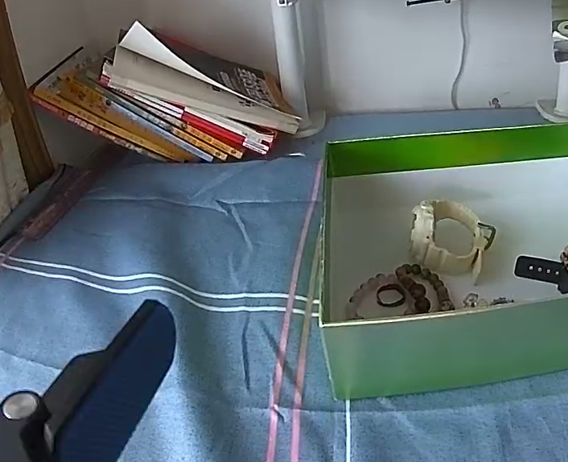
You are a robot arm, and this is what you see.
Query: Quick one: depth of the spot at pixel (172,31)?
Result: Approx. 63.2 centimeters.
Query: Quick one: depth of the spot at pixel (387,372)?
Result: Approx. 27.4 centimeters.
Query: Quick one: depth of the spot at pixel (311,32)?
Result: Approx. 60.9 centimeters.
